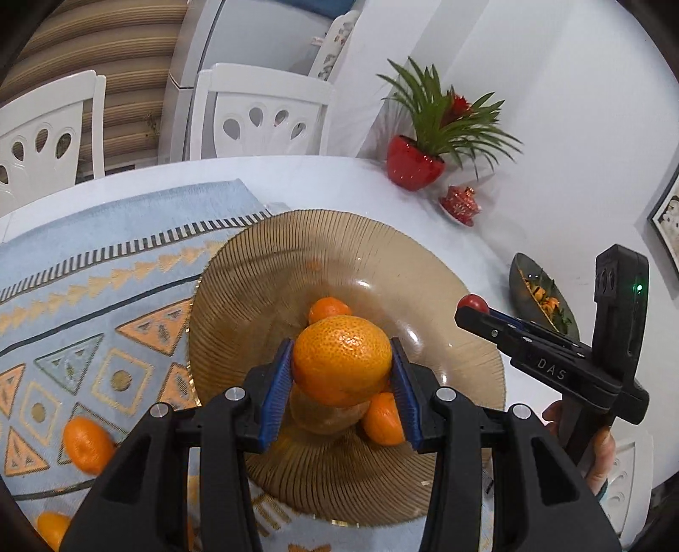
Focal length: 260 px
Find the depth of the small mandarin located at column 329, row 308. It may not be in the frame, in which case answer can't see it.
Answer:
22.6 cm
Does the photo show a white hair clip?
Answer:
no
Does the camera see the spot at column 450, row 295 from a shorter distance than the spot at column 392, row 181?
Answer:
yes
